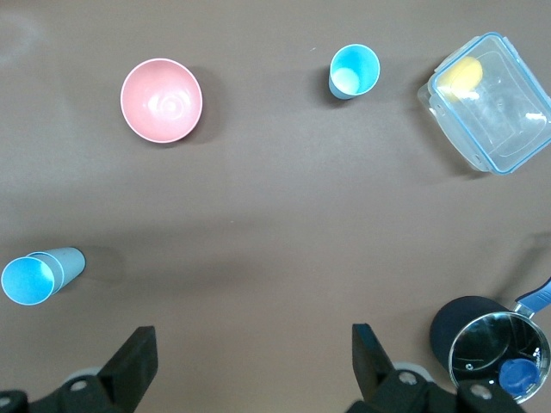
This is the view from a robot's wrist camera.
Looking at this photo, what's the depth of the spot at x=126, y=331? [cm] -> Around 64.3 cm.
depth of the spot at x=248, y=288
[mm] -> Around 631 mm.
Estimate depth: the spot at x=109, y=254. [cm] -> Around 62.5 cm.
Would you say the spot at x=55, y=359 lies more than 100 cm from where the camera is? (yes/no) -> No.
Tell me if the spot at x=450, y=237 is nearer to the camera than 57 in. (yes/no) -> Yes.
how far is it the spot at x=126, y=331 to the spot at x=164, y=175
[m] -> Around 0.313 m.
